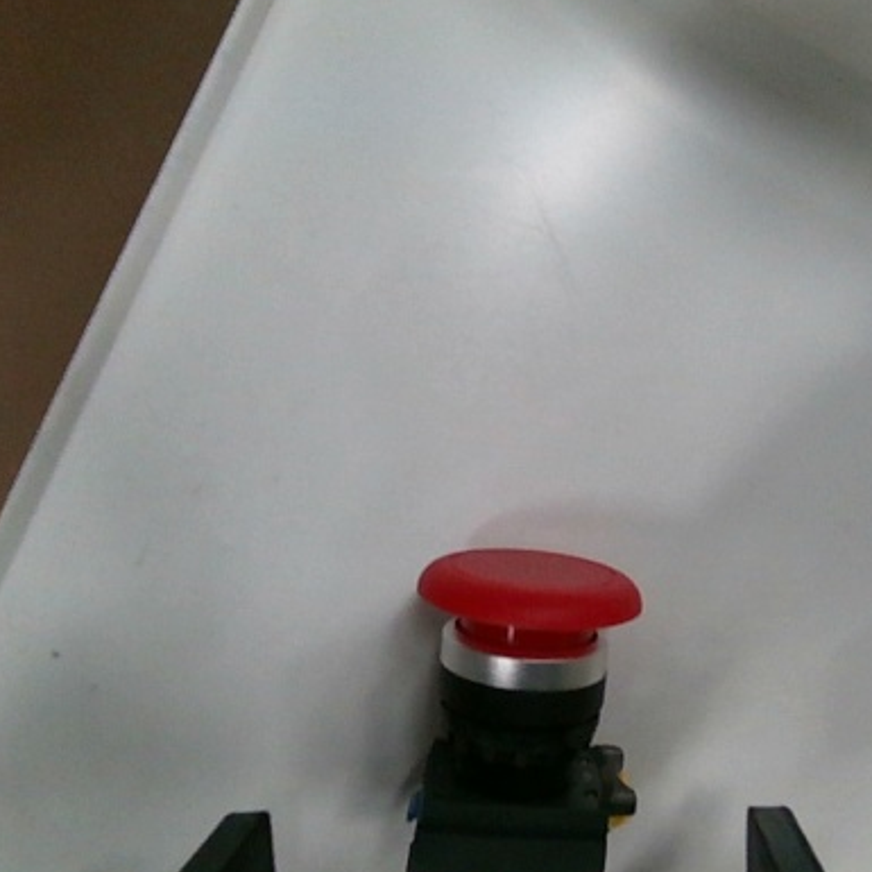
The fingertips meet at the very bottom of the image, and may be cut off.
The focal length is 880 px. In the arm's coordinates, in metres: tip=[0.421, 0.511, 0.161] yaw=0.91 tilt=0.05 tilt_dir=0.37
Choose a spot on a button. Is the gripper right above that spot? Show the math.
Button: at (517, 759)
Where the gripper would land: (509, 829)
Error right in the image ≈ 0.002 m
Error up in the image ≈ 0.019 m
Image right, in the arm's axes = (cos(yaw), sin(yaw)) = (cos(0.91), sin(0.91)) = (0.614, 0.790)
Image up, in the arm's axes = (-sin(yaw), cos(yaw)) = (-0.790, 0.614)
Move = error right × image right + error up × image up = 0.002 × (0.614, 0.790) + 0.019 × (-0.790, 0.614) = (-0.014, 0.013) m
New position = tip + move = (0.421, 0.511) + (-0.014, 0.013) = (0.407, 0.524) m
Distance to move = √((-0.014)² + 0.013²) = 0.019 m
Lined up (within 0.02 m)? 0.019 < 0.02, so yes
